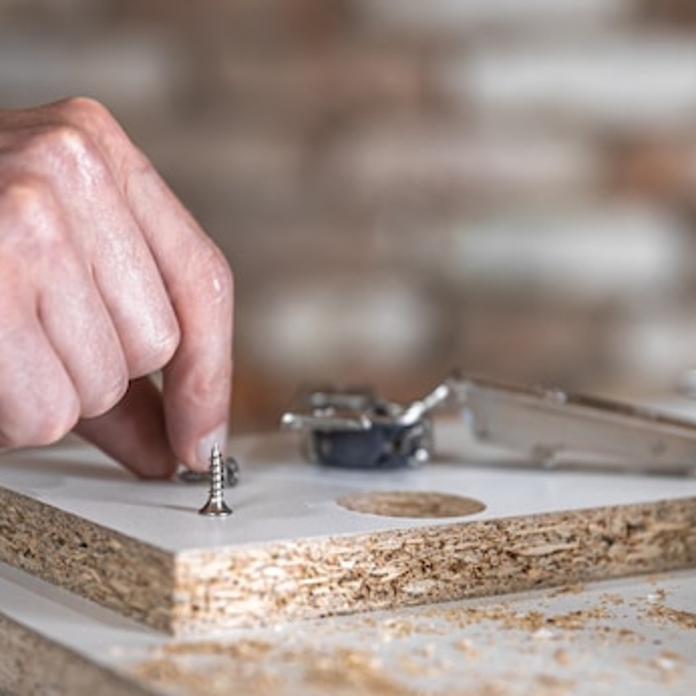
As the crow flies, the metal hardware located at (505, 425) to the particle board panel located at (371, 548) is 0.108 metres.
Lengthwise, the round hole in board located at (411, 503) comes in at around 0.033 metres.
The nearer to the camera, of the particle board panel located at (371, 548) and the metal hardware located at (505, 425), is the particle board panel.
